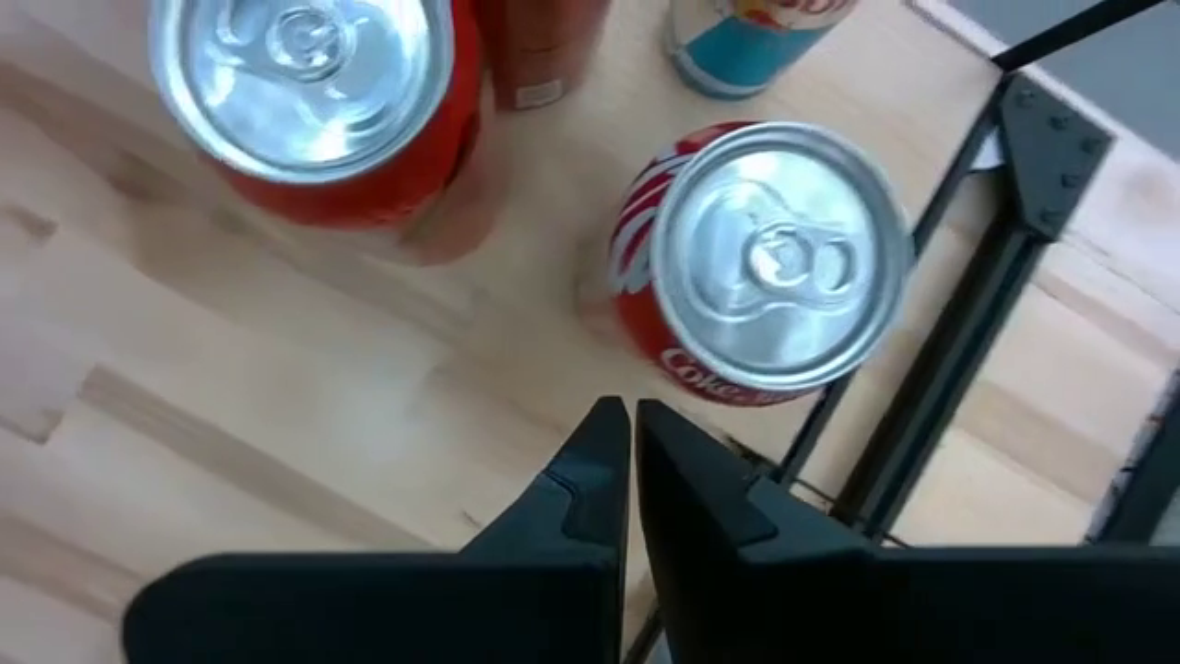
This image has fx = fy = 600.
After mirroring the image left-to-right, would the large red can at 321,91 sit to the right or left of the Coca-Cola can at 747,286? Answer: right
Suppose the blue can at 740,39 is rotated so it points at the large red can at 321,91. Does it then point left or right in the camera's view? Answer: left
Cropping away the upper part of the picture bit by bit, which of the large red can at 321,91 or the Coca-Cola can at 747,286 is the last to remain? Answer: the Coca-Cola can
